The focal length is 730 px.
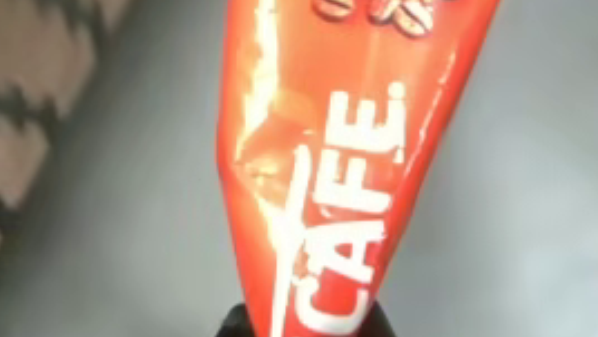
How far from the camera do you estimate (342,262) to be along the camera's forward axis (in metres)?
0.075

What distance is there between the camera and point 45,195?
0.886ft

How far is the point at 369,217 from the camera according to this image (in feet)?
0.241

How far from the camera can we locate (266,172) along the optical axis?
0.074 meters

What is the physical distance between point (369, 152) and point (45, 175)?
0.715 feet

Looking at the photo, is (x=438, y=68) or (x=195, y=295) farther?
(x=195, y=295)

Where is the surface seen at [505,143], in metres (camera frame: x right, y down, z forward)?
(0.077, -0.010, 0.270)

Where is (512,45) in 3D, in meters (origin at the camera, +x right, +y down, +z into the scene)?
(0.081, -0.047, 0.270)

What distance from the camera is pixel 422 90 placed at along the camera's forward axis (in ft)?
0.227

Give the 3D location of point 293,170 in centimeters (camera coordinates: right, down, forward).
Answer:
(-0.1, 0.0, 7.3)

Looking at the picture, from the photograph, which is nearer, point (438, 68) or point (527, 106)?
point (438, 68)

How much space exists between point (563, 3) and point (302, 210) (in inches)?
9.05

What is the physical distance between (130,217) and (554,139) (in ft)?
0.525

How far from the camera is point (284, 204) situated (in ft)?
0.244

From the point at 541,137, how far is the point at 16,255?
19.8 cm

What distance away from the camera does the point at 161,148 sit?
0.271 m

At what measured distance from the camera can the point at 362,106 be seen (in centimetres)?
7.0

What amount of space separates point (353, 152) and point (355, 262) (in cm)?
1.2

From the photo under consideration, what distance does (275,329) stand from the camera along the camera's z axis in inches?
3.10

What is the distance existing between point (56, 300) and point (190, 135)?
3.02 inches
